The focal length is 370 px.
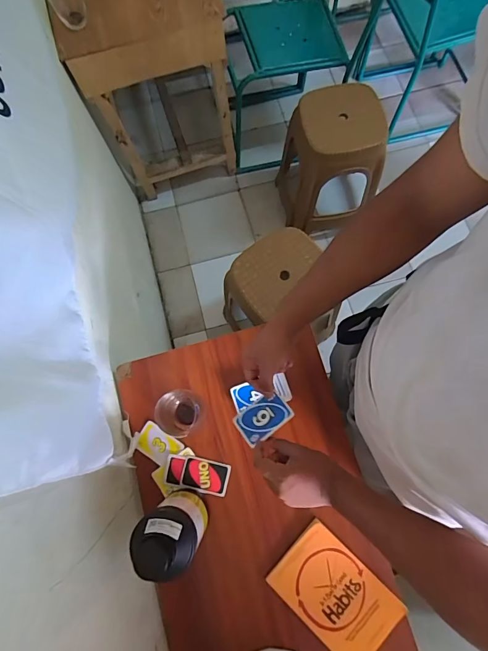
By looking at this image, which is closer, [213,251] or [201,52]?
[201,52]

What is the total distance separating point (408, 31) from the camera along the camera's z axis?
50.98 inches

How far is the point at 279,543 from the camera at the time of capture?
0.662m

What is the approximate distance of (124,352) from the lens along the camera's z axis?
1.343m

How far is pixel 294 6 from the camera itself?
1.378 metres

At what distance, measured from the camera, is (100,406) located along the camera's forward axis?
570 millimetres

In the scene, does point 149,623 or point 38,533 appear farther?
point 149,623

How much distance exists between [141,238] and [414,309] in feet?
4.486

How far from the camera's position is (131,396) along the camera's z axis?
2.363 feet

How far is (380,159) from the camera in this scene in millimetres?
1246

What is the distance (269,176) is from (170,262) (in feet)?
1.963

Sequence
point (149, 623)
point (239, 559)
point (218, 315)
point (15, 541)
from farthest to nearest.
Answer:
1. point (218, 315)
2. point (239, 559)
3. point (149, 623)
4. point (15, 541)

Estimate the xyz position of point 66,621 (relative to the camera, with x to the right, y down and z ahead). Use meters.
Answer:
(-0.189, 0.315, 0.393)

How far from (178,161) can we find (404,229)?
1326 mm

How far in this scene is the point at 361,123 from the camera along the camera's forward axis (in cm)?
128.8

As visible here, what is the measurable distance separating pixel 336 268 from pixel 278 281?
24.29 inches

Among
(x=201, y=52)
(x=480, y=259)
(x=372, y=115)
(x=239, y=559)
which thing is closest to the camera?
(x=480, y=259)

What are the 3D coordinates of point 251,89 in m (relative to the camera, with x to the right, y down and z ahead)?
(0.036, -1.098, 1.713)

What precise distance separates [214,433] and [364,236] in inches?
17.82

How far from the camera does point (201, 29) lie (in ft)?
3.445

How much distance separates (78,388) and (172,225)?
1247mm

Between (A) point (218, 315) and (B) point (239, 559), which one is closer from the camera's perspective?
(B) point (239, 559)

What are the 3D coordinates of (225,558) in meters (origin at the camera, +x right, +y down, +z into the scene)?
(-0.034, 0.423, 0.669)
